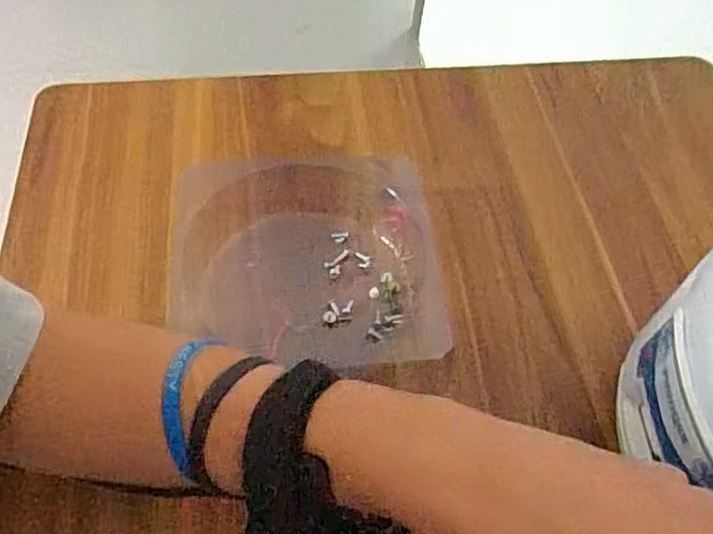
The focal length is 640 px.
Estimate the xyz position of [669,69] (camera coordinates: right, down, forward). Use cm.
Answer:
(29.0, -18.3, 59.4)

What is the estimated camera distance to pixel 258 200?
465mm

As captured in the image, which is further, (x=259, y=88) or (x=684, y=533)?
(x=259, y=88)

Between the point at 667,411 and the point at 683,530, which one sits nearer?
the point at 683,530

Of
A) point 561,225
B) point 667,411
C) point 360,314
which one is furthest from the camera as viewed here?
point 561,225

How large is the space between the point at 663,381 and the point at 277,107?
369mm

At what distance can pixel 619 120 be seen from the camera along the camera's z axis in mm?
565

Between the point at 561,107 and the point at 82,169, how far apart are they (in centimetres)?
39.8

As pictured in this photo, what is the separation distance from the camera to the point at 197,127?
1.709ft

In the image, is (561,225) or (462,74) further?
(462,74)

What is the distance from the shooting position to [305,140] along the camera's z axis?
53.1 centimetres

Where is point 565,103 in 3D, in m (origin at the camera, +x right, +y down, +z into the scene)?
(0.182, -0.143, 0.560)

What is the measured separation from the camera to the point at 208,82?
54.4cm

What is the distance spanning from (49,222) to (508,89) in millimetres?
385

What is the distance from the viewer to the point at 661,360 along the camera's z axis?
311mm

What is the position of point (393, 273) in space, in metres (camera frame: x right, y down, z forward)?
(0.025, 0.004, 0.445)

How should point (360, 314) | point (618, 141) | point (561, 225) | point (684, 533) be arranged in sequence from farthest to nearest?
point (618, 141) → point (561, 225) → point (360, 314) → point (684, 533)

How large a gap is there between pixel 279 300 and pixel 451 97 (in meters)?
0.25

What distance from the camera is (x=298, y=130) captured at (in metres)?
0.54

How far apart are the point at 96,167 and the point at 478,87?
1.060 ft

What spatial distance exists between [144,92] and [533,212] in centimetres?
33.5

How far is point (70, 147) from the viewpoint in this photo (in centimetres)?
49.5

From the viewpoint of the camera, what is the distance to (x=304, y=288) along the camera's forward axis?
1.436ft
